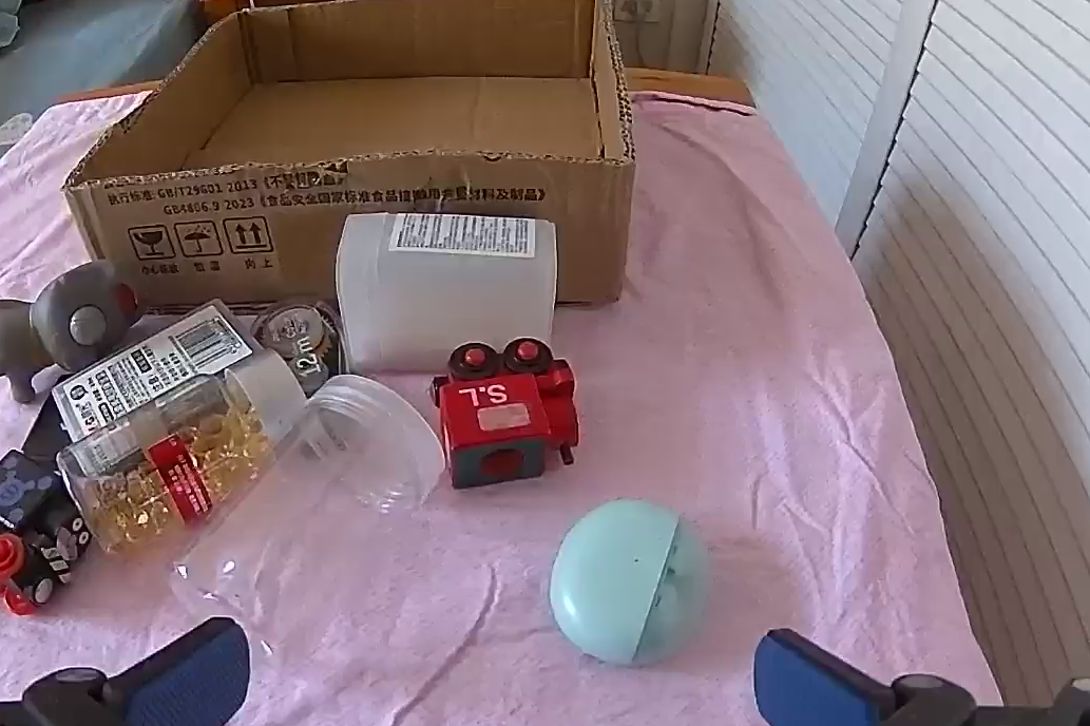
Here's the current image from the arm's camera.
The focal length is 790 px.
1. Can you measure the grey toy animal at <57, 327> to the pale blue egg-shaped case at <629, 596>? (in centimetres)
Close to 26.0 cm.
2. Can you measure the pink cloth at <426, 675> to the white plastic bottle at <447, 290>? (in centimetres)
Close to 14.1 cm.
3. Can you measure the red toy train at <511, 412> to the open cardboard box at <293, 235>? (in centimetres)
Close to 12.9 cm.
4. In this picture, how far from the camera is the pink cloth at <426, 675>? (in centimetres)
24.6 cm, roughly.
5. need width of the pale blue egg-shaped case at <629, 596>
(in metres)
It's about 0.051 m across.
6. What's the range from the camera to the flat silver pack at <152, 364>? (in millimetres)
Its depth is about 309 mm.
